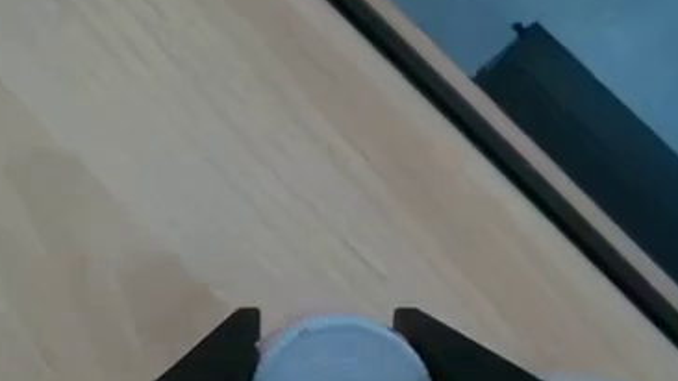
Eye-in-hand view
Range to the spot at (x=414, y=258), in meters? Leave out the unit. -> 0.192
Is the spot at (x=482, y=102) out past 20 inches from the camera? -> No.
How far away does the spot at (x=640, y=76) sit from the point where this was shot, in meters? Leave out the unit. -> 1.216
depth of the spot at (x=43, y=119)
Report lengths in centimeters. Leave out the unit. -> 18.0
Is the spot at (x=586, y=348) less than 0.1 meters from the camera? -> No.
